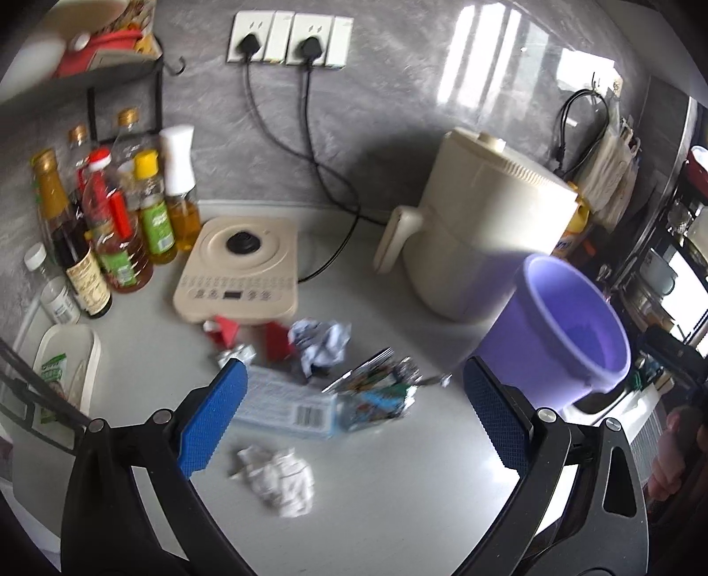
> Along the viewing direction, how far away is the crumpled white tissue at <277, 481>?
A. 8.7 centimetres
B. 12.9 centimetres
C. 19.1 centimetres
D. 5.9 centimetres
C
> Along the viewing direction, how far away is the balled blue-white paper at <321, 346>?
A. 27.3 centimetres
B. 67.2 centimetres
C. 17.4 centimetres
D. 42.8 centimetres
A
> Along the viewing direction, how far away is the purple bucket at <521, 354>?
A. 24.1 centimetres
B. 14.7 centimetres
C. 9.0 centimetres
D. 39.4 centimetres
A
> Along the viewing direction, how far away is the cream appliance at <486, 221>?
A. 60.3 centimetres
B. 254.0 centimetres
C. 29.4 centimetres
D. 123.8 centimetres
C
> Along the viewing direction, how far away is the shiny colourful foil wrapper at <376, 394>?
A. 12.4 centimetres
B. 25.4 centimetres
B
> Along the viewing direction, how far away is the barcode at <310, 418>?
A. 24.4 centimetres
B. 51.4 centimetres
A
